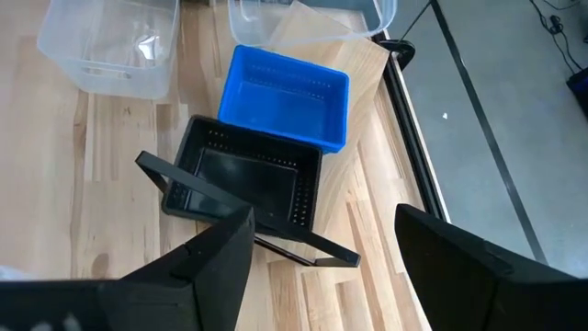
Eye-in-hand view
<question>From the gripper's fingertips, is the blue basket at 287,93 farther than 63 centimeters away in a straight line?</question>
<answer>No</answer>
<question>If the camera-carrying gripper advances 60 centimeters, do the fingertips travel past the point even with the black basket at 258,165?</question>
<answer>Yes</answer>
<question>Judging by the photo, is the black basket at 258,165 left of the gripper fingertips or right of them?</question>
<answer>left</answer>
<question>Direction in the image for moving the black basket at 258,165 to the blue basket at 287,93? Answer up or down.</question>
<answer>up</answer>
